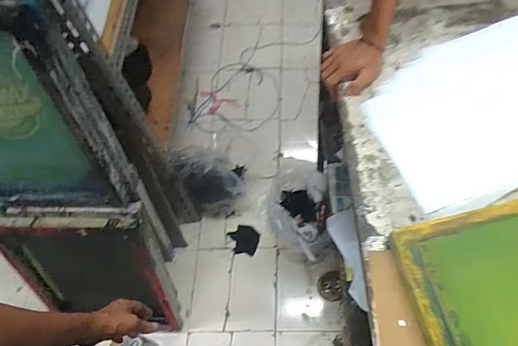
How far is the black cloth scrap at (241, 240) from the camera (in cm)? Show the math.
Opposite edges: (227, 236), (260, 236)
Physical size ≈ 12.5 cm
Apparent size = 260 - 227 = 33 px
Focal length ≈ 400 px
Depth = focal length * physical size / apparent size = 400 * 12.5 / 33 = 151.5 cm
